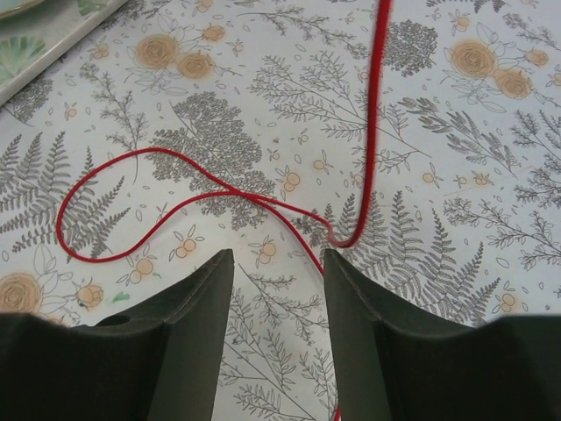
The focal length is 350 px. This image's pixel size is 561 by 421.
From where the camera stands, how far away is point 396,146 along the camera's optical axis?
284 millimetres

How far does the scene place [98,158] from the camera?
285 millimetres

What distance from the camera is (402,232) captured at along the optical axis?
0.263 metres

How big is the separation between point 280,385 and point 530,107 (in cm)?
30.5

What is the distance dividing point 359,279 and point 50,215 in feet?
0.872

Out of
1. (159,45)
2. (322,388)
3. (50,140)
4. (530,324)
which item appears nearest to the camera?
(530,324)

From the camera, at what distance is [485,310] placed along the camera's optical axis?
9.66 inches

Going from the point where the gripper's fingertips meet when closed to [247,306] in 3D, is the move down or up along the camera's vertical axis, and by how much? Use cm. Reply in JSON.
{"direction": "down", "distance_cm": 4.7}

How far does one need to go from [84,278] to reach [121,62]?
0.640 ft

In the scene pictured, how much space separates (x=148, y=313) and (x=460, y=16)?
37.9 cm

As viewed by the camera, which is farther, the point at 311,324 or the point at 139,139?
the point at 139,139

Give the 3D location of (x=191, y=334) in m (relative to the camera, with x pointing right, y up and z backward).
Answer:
(-0.021, -0.029, -0.082)

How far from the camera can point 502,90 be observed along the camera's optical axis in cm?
29.8

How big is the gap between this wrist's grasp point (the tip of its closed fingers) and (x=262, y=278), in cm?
11.0

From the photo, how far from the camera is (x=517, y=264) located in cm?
25.4

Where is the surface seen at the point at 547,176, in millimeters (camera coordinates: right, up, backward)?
(215, 30, -274)

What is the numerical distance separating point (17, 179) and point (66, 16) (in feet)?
0.536

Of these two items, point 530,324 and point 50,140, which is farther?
point 50,140

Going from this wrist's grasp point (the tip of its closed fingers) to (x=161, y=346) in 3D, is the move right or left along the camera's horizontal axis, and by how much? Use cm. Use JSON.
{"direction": "left", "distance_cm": 2.0}

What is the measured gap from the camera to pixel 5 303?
25.2cm

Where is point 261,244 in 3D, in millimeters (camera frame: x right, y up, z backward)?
(-15, -23, -262)

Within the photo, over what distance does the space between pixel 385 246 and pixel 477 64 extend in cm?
19.3

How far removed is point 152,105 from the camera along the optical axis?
299 millimetres

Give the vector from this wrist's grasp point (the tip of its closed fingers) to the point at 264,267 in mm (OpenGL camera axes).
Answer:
(-11, -21, -108)

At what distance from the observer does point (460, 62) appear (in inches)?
12.09

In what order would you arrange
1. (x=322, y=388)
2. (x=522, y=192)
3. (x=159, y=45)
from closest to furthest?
1. (x=322, y=388)
2. (x=522, y=192)
3. (x=159, y=45)
